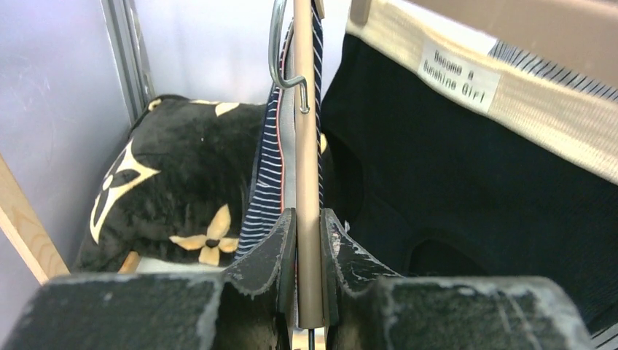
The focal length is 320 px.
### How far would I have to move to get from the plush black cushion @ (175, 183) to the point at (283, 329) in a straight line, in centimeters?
Around 43.5 centimeters

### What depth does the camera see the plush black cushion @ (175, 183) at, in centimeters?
Around 47.0 centimeters

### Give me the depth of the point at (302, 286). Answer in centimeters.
Around 12.0 centimeters

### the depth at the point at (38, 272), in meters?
Around 0.310 meters

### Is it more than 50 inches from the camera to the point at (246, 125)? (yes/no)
No

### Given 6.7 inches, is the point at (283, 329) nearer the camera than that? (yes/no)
Yes

